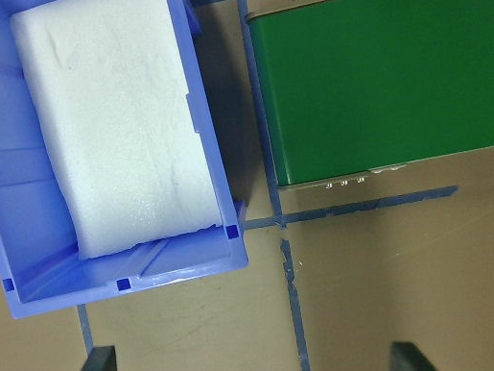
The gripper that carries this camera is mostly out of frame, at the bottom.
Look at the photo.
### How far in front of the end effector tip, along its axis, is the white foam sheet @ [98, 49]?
~299 millimeters

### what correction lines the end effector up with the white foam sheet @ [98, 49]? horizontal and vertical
left: 130 millimeters, up: 168 millimeters

